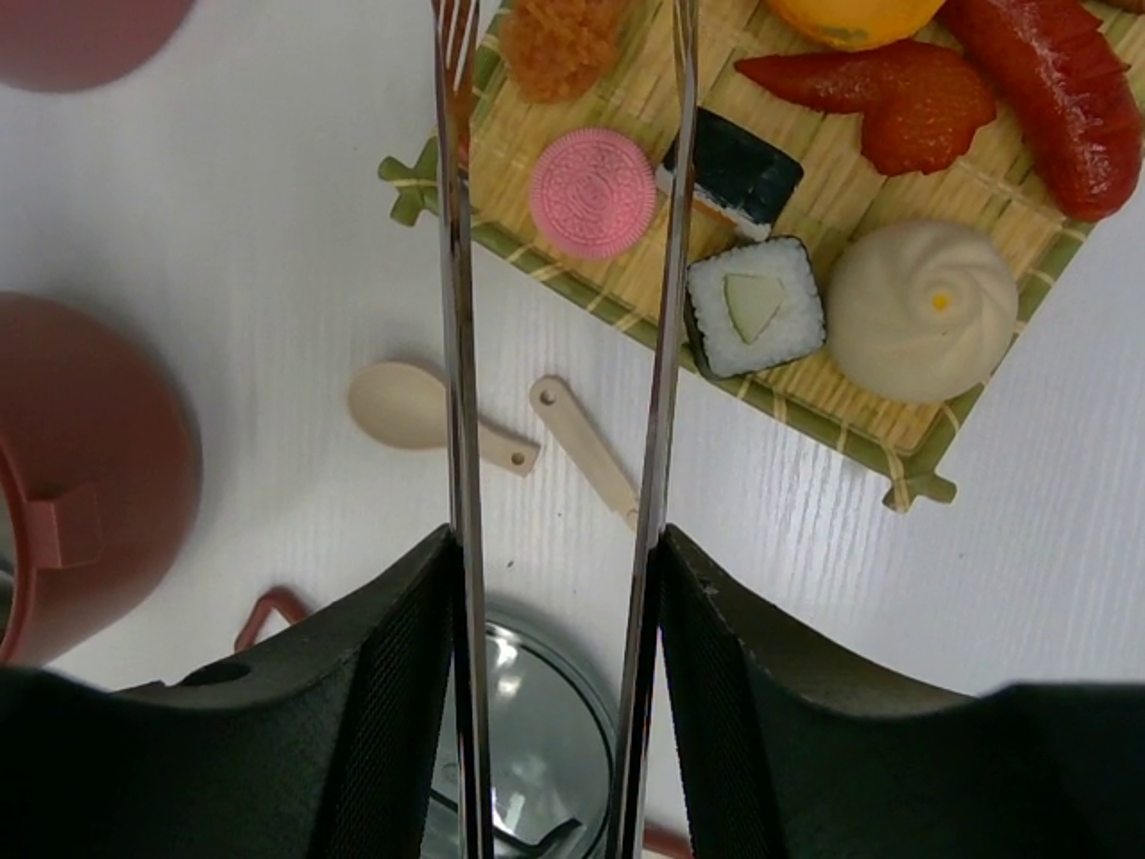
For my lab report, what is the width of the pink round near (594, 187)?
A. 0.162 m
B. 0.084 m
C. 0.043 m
C. 0.043 m

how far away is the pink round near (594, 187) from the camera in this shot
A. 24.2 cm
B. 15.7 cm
A. 24.2 cm

